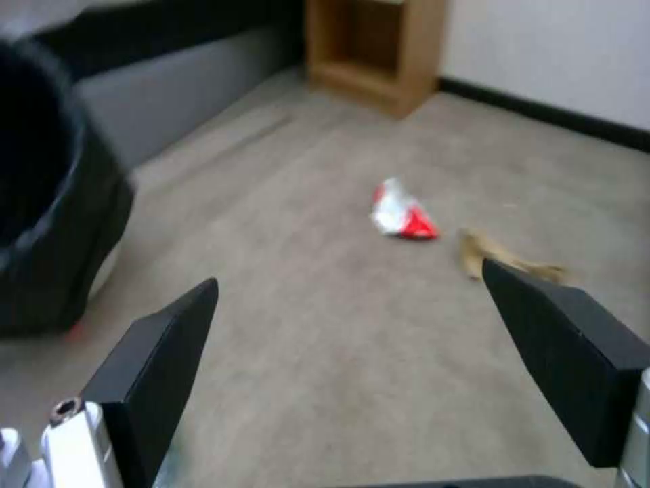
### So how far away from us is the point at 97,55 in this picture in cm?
Close to 78.5 cm.

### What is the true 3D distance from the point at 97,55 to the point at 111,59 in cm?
That's roughly 3.6 cm.

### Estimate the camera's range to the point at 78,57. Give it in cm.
The point at 78,57 sits about 75.4 cm away.

